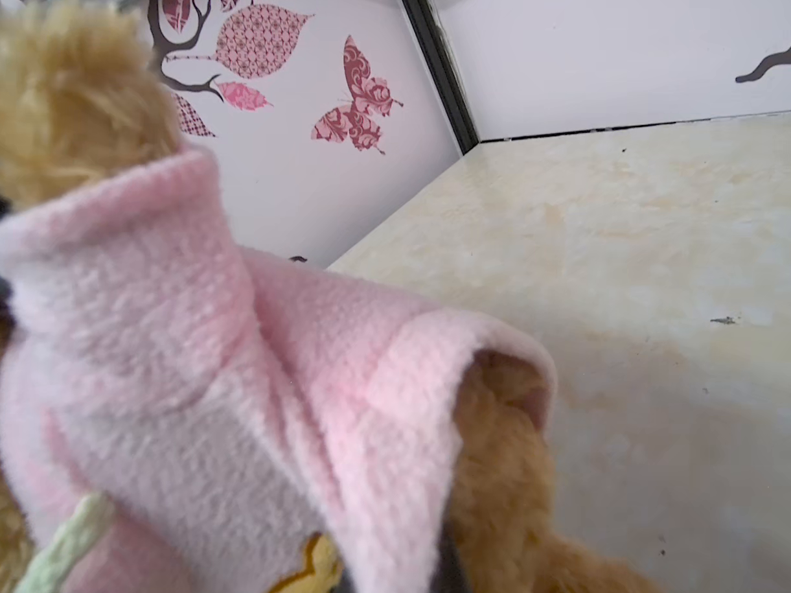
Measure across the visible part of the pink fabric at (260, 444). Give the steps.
Actual size ≈ 6.7 cm
Edges: (19, 326), (439, 532)
Size in the image = √((439 − 19)² + (532 − 326)²) = 468 px
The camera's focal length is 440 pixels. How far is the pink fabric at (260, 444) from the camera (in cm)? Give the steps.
Depth = focal length × actual size / size in the image = 440 × 6.7 / 468 = 6.3 cm
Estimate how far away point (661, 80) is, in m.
0.567
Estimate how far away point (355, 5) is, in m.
0.741
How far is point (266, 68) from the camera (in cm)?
68.2
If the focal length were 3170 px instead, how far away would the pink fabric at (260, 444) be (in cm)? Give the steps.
Depth = focal length × actual size / size in the image = 3170 × 6.7 / 468 = 45.4 cm
